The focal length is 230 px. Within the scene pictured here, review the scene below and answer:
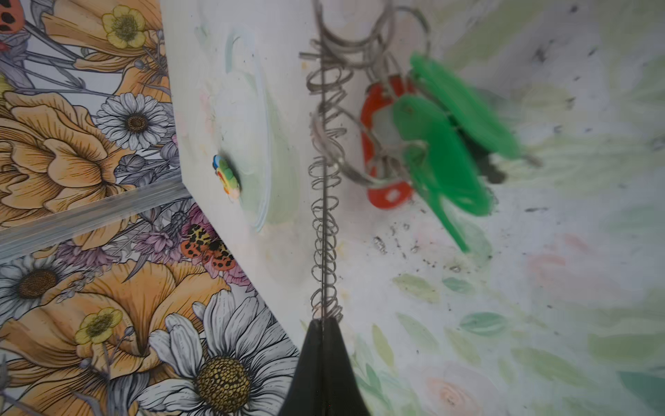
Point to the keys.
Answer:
(446, 151)

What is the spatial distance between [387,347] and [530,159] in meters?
0.233

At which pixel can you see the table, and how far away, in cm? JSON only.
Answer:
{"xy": [504, 288], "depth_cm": 16.0}

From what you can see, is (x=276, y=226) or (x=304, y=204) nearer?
(x=304, y=204)

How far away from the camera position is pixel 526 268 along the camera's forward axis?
0.147m

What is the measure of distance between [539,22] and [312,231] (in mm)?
244

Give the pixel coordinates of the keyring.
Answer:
(370, 183)

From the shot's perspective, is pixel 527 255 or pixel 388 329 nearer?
pixel 527 255

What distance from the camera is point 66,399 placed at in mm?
373

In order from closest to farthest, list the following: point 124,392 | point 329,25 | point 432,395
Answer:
point 329,25, point 432,395, point 124,392

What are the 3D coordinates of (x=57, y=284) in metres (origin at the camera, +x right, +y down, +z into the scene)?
(-0.519, 0.155, 0.453)

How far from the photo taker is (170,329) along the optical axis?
0.470m

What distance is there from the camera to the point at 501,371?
183 millimetres

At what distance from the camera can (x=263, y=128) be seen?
0.285m

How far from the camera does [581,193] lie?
118 mm

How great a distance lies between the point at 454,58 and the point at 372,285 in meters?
0.201

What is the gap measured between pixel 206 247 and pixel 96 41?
0.417 meters

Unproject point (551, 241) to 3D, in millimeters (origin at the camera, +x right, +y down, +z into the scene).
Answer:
(131, 22, 134)

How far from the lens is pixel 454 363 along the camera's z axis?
0.213 metres

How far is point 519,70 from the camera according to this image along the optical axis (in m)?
0.118
